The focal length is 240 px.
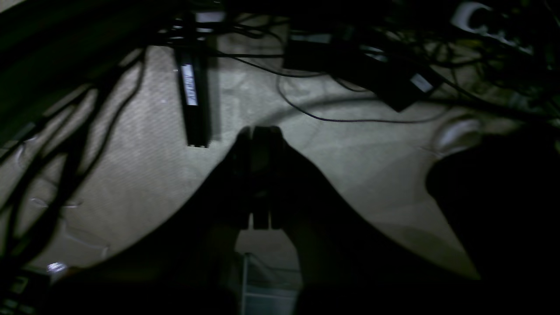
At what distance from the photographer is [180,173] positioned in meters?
0.800

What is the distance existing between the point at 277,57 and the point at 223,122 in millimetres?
233

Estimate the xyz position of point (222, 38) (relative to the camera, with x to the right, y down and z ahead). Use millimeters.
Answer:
(-131, -268, 539)

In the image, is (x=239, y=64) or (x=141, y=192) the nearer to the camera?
(x=239, y=64)

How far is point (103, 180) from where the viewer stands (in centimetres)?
81.2

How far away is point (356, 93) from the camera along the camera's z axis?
62.9cm

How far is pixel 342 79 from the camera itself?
0.601 m

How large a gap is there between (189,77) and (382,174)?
2.149ft

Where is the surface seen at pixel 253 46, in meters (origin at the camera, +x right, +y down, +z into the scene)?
(-0.061, -0.257, 0.552)

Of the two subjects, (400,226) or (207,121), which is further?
(400,226)

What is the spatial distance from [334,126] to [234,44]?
34.4 centimetres

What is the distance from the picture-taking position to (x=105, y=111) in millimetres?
647

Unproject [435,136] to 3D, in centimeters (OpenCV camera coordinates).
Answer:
(46.2, -6.4, 71.0)

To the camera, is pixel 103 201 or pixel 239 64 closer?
pixel 239 64

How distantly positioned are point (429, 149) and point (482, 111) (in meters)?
0.164

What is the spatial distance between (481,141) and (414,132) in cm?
21.4

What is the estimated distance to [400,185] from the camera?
32.90 inches

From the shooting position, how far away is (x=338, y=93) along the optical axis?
0.627 meters

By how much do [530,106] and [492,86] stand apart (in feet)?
0.459

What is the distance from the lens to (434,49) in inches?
21.74

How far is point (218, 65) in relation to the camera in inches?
22.68
